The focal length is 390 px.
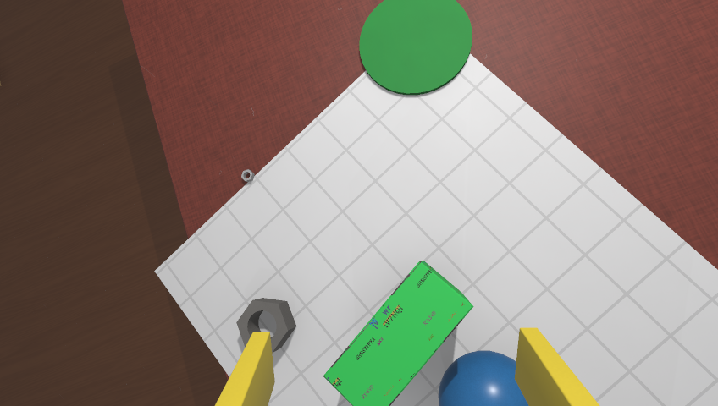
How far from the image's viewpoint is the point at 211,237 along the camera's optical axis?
35.2 cm

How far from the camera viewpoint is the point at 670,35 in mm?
304

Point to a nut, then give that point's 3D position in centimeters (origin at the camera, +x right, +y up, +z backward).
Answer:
[279,314], at (-6.3, -8.8, -31.0)

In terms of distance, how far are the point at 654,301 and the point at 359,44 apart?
1.011 feet

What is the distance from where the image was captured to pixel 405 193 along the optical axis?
12.80 inches

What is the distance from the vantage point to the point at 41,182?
4.370ft

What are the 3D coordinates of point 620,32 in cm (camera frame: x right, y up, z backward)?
(20.9, 13.6, -31.1)

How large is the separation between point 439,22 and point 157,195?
3.794 ft

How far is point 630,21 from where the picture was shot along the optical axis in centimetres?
31.1

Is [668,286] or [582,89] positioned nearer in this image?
[668,286]

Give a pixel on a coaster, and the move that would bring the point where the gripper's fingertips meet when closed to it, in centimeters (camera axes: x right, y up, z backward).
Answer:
(415, 44), offset (3.5, 19.6, -18.9)

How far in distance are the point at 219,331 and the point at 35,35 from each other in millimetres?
1692

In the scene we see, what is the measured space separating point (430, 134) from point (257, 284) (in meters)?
0.197

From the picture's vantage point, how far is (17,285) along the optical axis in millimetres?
1291

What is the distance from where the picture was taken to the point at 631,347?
279mm

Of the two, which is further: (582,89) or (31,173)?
(31,173)

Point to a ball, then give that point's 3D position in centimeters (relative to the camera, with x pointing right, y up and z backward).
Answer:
(481,381), at (7.6, -11.1, -24.1)

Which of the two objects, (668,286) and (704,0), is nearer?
(668,286)

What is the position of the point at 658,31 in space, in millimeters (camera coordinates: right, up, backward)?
(235, 135, -306)

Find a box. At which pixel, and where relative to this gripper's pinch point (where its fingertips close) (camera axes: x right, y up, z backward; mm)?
(399, 338), offset (9, -17, -67)

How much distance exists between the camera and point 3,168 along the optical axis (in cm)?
137.1
